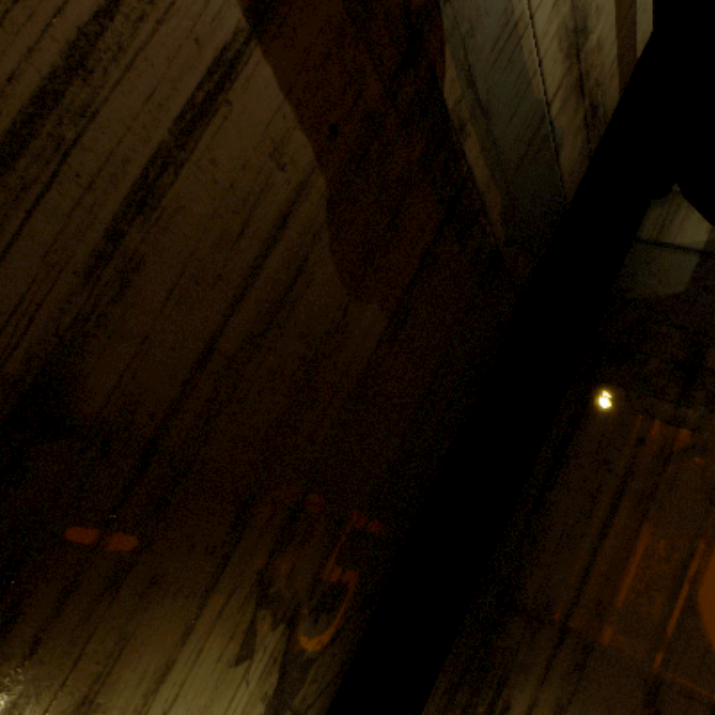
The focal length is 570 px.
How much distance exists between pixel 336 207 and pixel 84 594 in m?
1.58

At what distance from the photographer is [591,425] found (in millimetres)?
3642

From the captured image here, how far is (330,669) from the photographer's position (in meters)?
3.28

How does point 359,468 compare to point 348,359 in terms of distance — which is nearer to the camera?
point 348,359

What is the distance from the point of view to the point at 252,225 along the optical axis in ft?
6.48

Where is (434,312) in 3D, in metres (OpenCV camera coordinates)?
(0.43, -0.23, 3.07)

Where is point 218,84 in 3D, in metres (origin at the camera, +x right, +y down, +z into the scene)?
(-0.38, -0.76, 1.75)

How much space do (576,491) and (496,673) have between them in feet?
4.05

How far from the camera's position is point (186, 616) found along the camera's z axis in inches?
86.9

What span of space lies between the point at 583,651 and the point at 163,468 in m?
2.65

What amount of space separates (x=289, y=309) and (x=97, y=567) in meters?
1.08

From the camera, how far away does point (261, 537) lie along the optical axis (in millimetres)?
2438

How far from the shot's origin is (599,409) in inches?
144

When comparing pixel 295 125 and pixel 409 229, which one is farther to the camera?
pixel 409 229

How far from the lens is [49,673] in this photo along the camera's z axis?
180cm

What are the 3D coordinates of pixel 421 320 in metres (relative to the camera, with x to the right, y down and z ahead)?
(0.35, -0.18, 2.99)

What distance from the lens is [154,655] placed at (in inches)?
83.8

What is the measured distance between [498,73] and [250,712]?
3387 millimetres

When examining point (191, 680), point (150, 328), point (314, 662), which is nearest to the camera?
point (150, 328)

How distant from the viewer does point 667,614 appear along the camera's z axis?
2.97 m

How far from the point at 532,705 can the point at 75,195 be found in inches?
132

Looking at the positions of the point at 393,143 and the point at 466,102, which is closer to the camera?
the point at 393,143

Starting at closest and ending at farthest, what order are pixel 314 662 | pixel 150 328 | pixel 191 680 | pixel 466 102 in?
1. pixel 150 328
2. pixel 191 680
3. pixel 466 102
4. pixel 314 662
